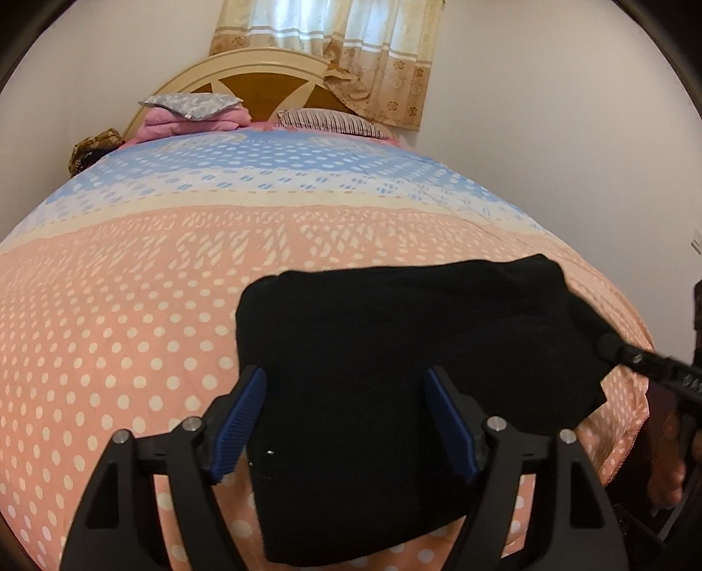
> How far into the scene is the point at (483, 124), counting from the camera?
141.8 cm
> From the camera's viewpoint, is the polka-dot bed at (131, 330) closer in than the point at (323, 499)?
no
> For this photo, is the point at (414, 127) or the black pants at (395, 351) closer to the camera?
the black pants at (395, 351)
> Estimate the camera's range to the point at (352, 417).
11.8 cm
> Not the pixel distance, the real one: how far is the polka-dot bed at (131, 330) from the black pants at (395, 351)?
18.4 cm
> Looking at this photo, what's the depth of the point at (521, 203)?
128.5 cm
